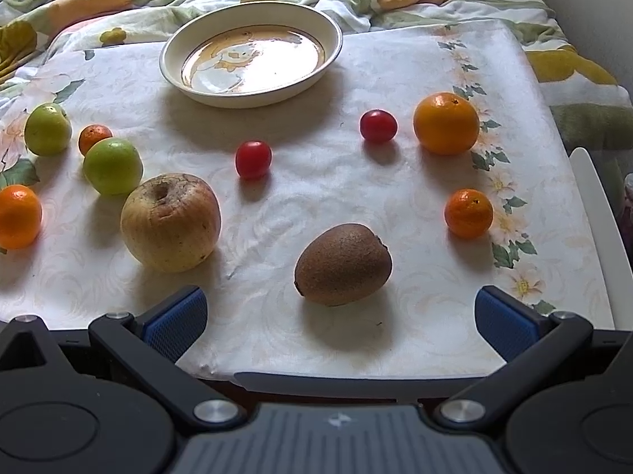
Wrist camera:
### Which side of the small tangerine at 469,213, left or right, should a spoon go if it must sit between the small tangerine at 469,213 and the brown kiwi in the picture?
left

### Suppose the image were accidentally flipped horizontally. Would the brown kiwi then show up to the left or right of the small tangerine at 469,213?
right

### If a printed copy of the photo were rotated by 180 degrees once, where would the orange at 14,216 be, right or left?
right

